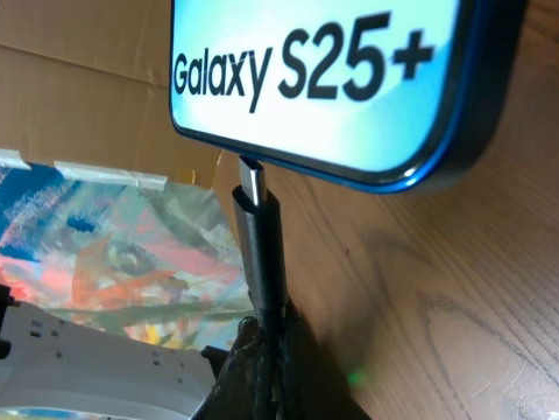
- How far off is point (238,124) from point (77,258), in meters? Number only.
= 0.989
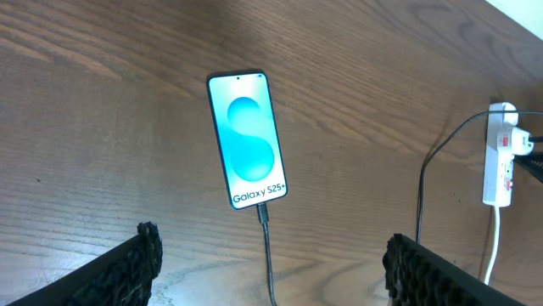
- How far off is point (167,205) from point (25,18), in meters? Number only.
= 0.216
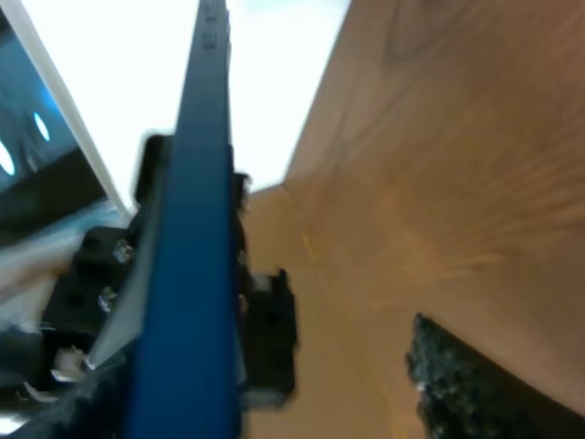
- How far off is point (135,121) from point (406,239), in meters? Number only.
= 0.422
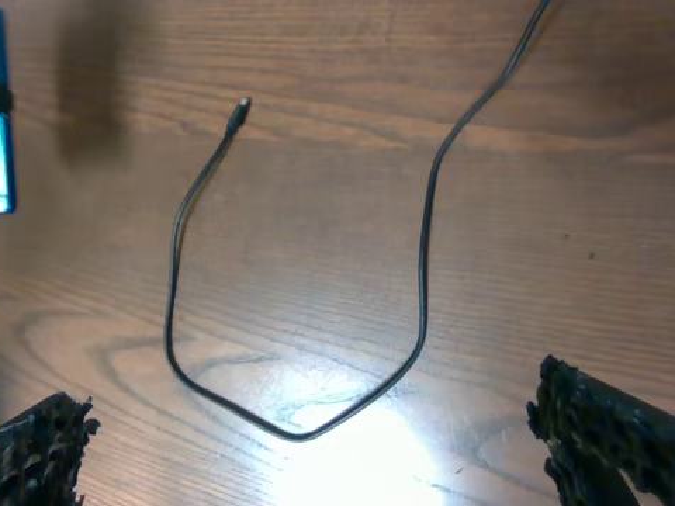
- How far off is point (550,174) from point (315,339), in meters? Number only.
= 0.208
